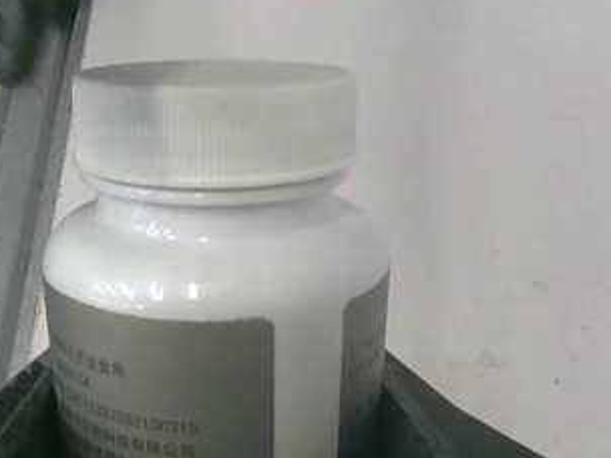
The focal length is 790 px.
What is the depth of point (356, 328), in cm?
10.4
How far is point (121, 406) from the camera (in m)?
0.101
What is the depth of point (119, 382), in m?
0.100
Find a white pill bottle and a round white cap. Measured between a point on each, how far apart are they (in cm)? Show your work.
White pill bottle: at (216, 294), depth ≈ 9.5 cm
Round white cap: at (208, 125), depth ≈ 9.3 cm
Offset across the image ≈ 2.0 cm
Depth offset = 9.5 - 9.3 = 0.2 cm
Straight-line distance = √(offset across the image² + depth offset²) = √(2.0² + 0.2²) = 2.0 cm
